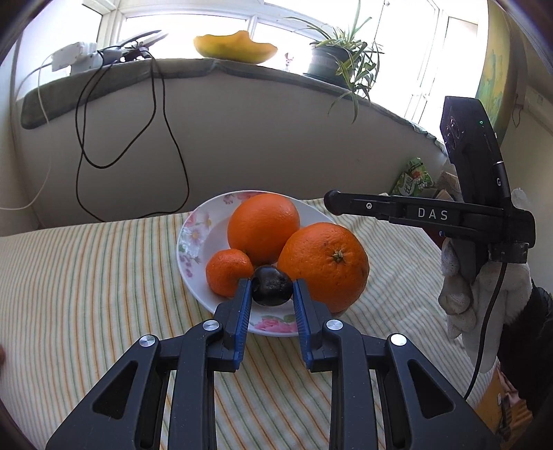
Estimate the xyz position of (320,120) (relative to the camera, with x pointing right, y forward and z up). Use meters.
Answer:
(0.114, 0.445, 0.258)

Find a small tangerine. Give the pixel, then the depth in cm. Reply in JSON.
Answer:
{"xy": [227, 272], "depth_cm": 14.9}

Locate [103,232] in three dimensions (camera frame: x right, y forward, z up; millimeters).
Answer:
(-198, 193, -3)

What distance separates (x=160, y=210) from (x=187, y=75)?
292 millimetres

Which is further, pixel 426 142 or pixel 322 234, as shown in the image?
pixel 426 142

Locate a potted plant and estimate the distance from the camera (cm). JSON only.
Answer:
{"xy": [331, 62], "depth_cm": 38.5}

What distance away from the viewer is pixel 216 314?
0.086 meters

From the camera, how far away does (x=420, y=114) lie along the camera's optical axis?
1.415m

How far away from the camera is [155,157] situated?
0.353 meters

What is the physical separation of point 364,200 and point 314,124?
37.1 centimetres

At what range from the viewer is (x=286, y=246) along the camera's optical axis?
0.162m

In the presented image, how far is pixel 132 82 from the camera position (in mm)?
234

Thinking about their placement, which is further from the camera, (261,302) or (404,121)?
(404,121)

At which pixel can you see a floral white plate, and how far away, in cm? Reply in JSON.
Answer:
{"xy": [194, 238], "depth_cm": 19.1}

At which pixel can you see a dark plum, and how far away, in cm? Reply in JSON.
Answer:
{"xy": [271, 285], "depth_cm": 10.9}

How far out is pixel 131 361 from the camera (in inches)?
1.96

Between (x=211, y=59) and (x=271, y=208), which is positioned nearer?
(x=271, y=208)

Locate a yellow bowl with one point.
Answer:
(235, 47)

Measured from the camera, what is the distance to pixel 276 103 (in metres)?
0.380

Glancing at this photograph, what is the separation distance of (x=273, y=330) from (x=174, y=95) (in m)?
0.385

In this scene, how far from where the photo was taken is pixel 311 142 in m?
0.480

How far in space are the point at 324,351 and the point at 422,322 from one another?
8.62 inches
